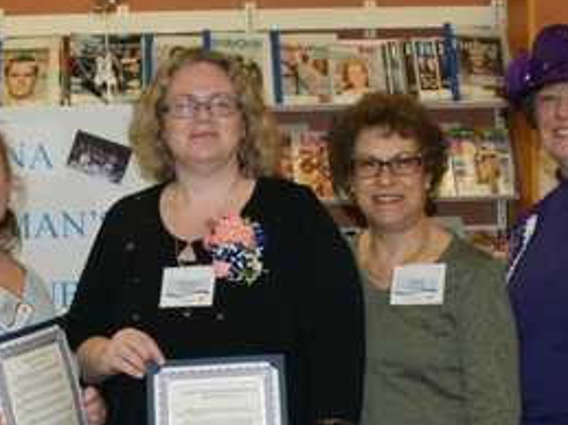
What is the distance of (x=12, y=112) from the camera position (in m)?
3.76

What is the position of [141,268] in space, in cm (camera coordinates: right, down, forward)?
(-29, 11, 203)

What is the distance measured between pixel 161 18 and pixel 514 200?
216 cm

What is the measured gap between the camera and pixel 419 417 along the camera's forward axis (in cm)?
211

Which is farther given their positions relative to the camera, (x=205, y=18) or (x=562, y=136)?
(x=205, y=18)

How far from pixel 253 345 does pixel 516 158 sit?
12.2 feet

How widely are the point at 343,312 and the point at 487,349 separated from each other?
1.11 ft

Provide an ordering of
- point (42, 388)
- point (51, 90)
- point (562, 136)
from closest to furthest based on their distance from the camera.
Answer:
point (42, 388) → point (562, 136) → point (51, 90)

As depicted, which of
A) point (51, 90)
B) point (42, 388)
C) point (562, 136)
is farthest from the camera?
point (51, 90)

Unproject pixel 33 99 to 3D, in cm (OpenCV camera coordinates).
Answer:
(-125, -56, 500)

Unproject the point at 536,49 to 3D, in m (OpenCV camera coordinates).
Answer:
(0.57, -0.37, 2.35)

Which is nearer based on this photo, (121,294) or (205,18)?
(121,294)

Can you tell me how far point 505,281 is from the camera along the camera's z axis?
223 cm

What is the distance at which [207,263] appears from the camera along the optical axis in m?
2.00

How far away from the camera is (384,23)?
17.6 feet

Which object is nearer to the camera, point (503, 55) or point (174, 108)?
point (174, 108)

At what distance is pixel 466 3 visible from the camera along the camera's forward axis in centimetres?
577

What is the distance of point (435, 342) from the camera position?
212 centimetres

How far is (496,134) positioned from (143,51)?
187 cm

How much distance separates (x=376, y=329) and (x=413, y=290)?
116mm

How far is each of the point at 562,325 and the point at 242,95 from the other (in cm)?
85

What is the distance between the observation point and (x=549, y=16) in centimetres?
586

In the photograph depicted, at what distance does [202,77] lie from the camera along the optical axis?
208 centimetres
